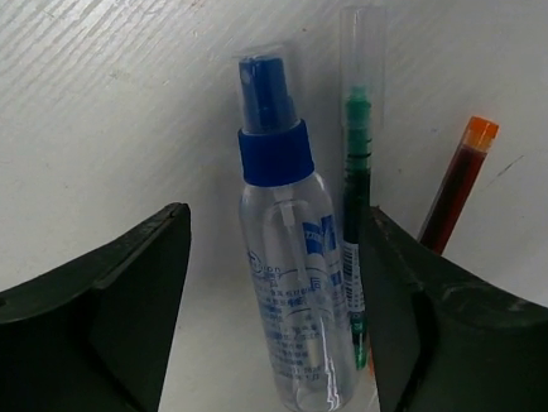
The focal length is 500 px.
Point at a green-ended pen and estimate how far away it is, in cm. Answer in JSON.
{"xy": [365, 22], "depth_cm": 16.5}
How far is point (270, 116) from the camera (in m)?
0.15
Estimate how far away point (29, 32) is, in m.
0.16
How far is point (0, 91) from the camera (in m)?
0.16
